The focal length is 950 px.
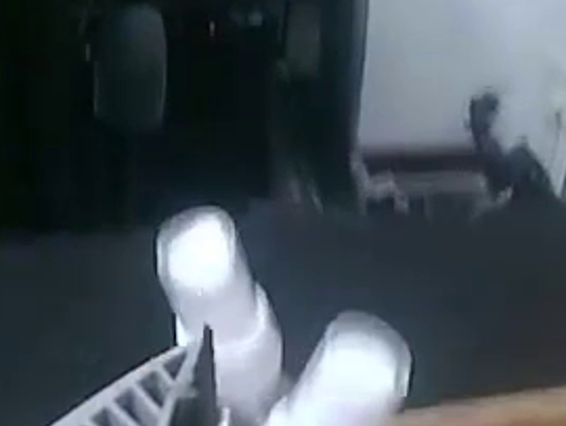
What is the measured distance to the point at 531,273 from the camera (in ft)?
1.63

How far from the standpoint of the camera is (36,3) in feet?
1.99

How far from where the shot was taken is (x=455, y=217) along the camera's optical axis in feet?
1.79

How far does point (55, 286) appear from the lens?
0.48m

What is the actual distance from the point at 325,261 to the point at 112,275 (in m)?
0.11

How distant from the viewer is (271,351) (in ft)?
0.75

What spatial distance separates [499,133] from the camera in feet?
5.66

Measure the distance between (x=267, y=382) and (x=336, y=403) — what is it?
38 millimetres

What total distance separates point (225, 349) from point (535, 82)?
4.857 ft

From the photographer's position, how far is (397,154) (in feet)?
5.87

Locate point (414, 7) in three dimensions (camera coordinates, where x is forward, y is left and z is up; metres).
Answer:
(1.652, -0.229, 0.360)

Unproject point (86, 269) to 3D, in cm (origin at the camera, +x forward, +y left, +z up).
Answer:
(49.0, 10.0, -2.9)

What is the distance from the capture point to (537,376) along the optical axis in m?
0.43

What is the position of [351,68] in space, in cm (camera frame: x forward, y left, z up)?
(155.0, -11.2, 23.7)

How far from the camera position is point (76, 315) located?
45.8 centimetres
